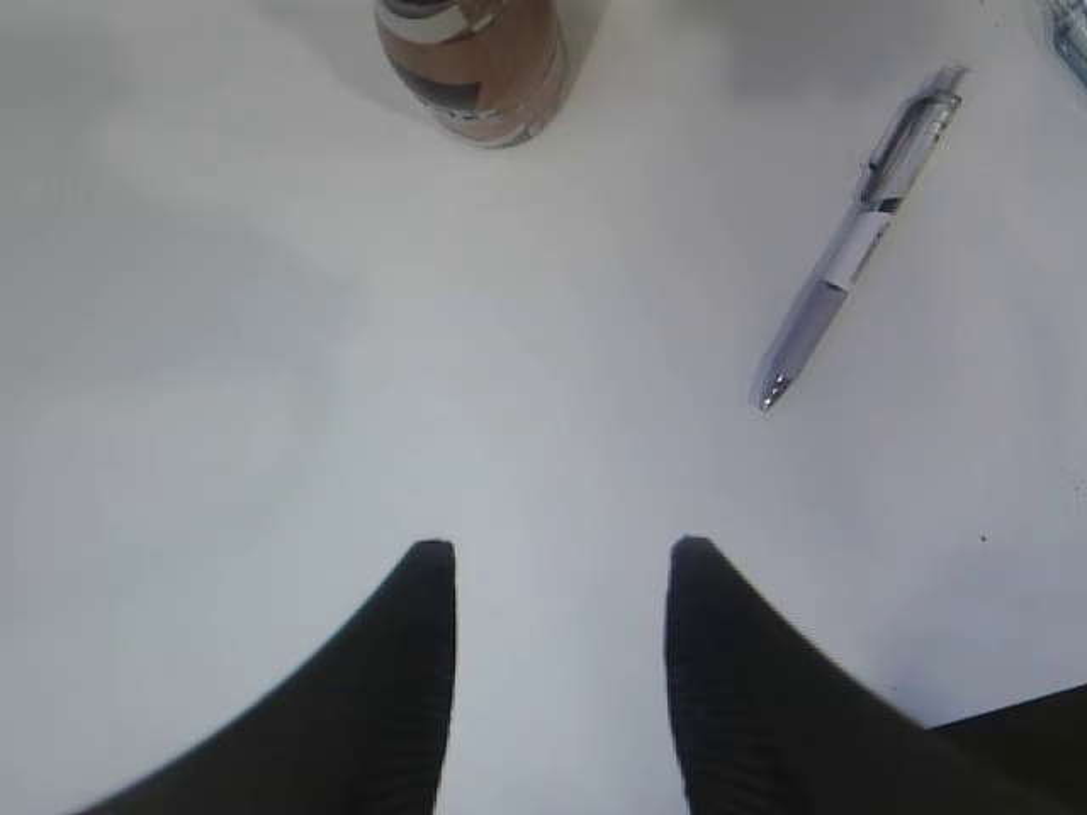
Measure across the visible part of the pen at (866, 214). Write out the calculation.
Physical size ≈ 14.5 cm
Edge pixels: (761, 395), (953, 66)
Size in the image = √((953 - 761)² + (395 - 66)²) = 381 px
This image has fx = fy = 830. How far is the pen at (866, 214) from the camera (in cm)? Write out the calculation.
Distance from the camera = focal length × physical size / size in the image = 830 × 14.5 / 381 = 31.6 cm
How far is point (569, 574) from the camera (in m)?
0.36
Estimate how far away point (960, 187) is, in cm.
32.8
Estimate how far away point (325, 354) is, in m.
0.36
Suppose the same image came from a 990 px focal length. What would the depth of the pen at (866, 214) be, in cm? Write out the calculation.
Distance from the camera = focal length × physical size / size in the image = 990 × 14.5 / 381 = 37.7 cm
